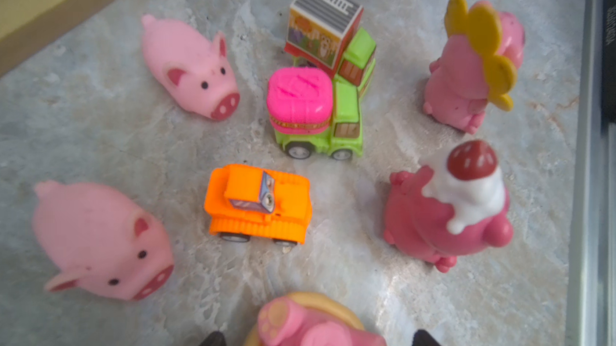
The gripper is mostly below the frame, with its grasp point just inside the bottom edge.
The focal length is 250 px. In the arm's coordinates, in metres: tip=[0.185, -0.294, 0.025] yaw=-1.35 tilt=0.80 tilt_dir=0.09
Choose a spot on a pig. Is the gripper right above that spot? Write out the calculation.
Pig: at (105, 241)
Where the gripper would land: (317, 344)
Offset right in the image ≈ -0.074 m
Offset up in the image ≈ 0.033 m
Image right, in the arm's axes = (cos(yaw), sin(yaw)) = (cos(-1.35), sin(-1.35)) = (0.219, -0.976)
Image up, in the arm's axes = (-sin(yaw), cos(yaw)) = (0.976, 0.219)
Move = offset right × image right + offset up × image up = -0.074 × (0.219, -0.976) + 0.033 × (0.976, 0.219) = (0.016, 0.079) m
Target = tip + move = (0.185, -0.294) + (0.016, 0.079) = (0.201, -0.215) m
Distance to move = √(0.016² + 0.079²) = 0.081 m
Lined up (within 0.02 m)? 0.081 ≥ 0.02, so no
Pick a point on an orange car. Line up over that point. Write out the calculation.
Orange car: at (257, 201)
Where the gripper would land: (317, 344)
Offset right in the image ≈ -0.023 m
Offset up in the image ≈ 0.046 m
Image right, in the arm's axes = (cos(yaw), sin(yaw)) = (cos(-1.35), sin(-1.35)) = (0.219, -0.976)
Image up, in the arm's axes = (-sin(yaw), cos(yaw)) = (0.976, 0.219)
Move = offset right × image right + offset up × image up = -0.023 × (0.219, -0.976) + 0.046 × (0.976, 0.219) = (0.040, 0.033) m
Target = tip + move = (0.185, -0.294) + (0.040, 0.033) = (0.225, -0.261) m
Distance to move = √(0.040² + 0.033²) = 0.052 m
Lined up before moving (within 0.02 m)? 0.052 ≥ 0.02, so no
